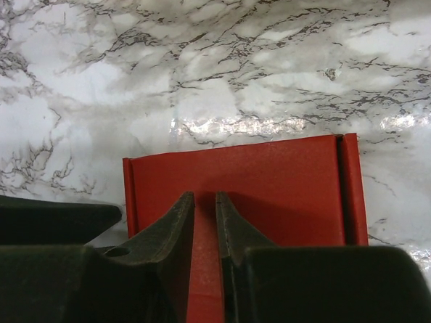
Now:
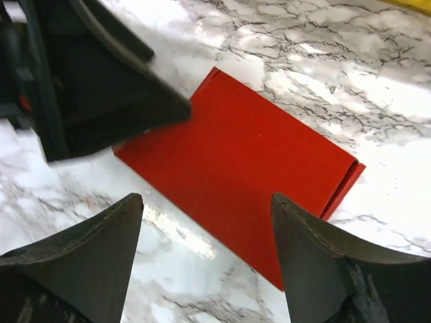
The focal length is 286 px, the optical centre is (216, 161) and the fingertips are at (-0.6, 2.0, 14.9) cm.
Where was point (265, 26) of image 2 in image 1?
[209, 36]
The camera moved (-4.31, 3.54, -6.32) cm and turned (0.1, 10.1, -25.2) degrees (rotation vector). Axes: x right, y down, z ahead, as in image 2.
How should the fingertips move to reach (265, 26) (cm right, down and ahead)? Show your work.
Match in image 1: (209, 36)
Lens distortion: small
With the camera's turn undone = (209, 36) rotated by (-0.1, -10.1, 25.2) degrees = (214, 34)
Shift in x = 214 - 265 = -51 px
Pixels from centre = 214 - 216 = -2 px
Depth = (focal length * move right - pixels from centre * move ahead) / shift = (286 * (-4.31) - (-2) * (-6.32)) / (-51) = (-1232.66 - 12.64) / (-51) = -1245.3 / (-51) = 24.4 cm
Right of the camera = (x - centre x) * depth / focal length = (265 - 216) * 24.4 / 286 = 4.2 cm
Down from the camera = (y - centre y) * depth / focal length = (26 - 161) * 24.4 / 286 = -11.5 cm
From the fingertips = (right, down, depth) - fingertips = (4.2, -11.5, 24.4) - (-0.6, 2.0, 14.9) = (4.8, -13.5, 9.5) cm
If I closed now, would that point be between the fingertips? no
